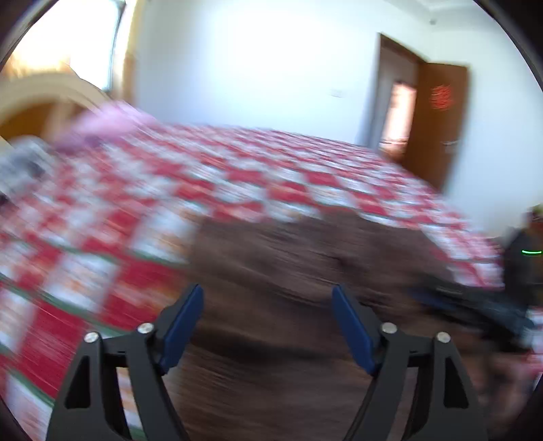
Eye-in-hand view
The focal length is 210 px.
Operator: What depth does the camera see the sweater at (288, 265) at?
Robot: 227 millimetres
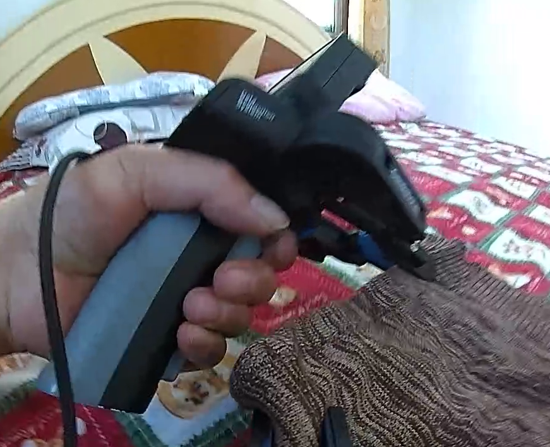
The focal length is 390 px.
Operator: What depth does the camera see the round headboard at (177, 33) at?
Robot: 1154 millimetres
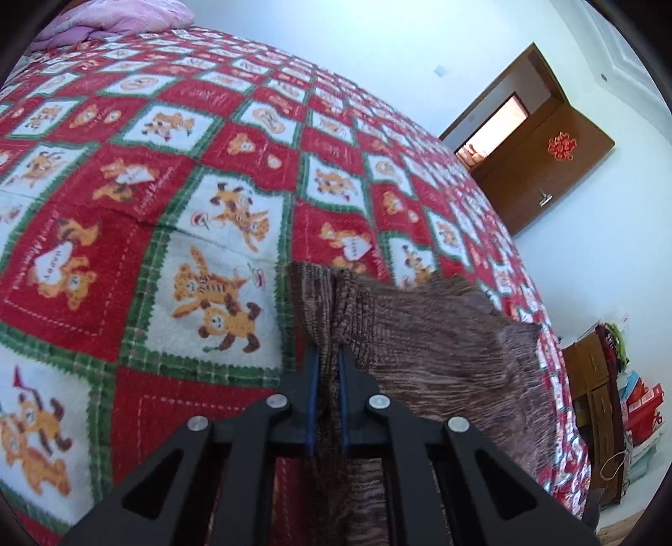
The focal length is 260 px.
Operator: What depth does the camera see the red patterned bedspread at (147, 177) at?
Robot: 135 millimetres
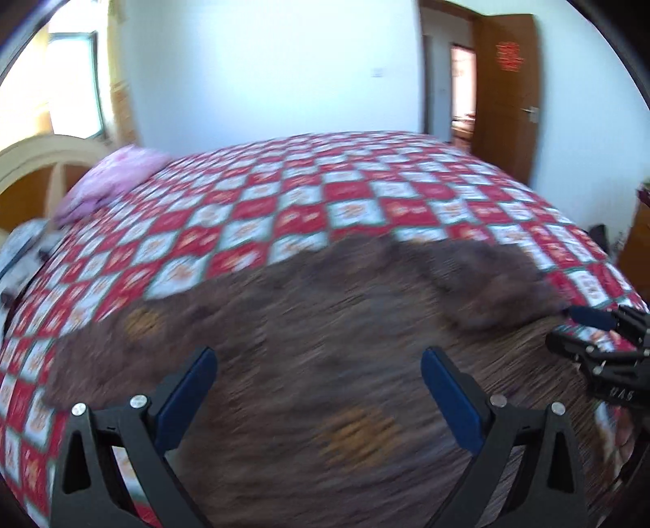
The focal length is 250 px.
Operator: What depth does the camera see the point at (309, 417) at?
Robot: 161 millimetres
